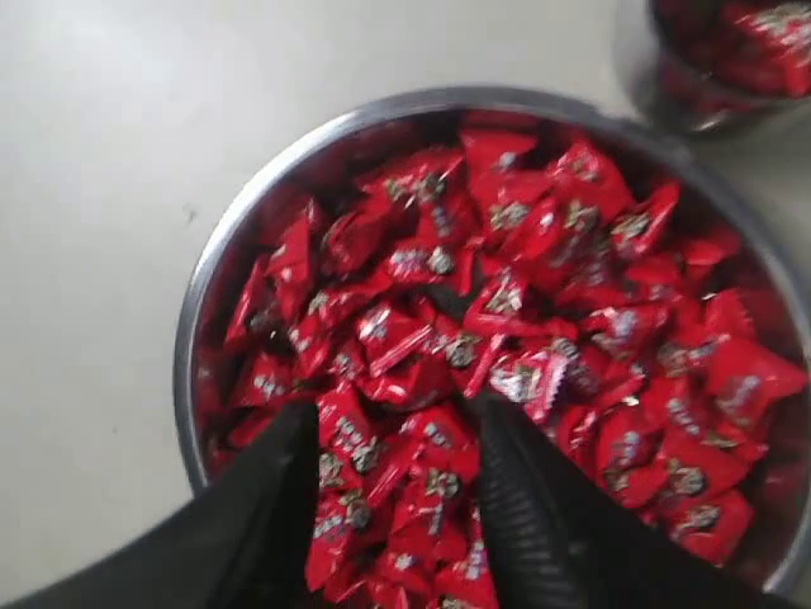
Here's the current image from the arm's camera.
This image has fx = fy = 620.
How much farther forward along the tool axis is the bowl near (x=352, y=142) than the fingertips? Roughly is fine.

Around 0.14 meters

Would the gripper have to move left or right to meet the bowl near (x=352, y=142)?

Left

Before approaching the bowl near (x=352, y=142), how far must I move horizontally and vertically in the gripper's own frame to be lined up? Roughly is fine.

Left: 0.02 meters, up: 0.04 meters

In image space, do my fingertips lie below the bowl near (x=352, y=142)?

Yes

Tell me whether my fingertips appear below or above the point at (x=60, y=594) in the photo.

Above

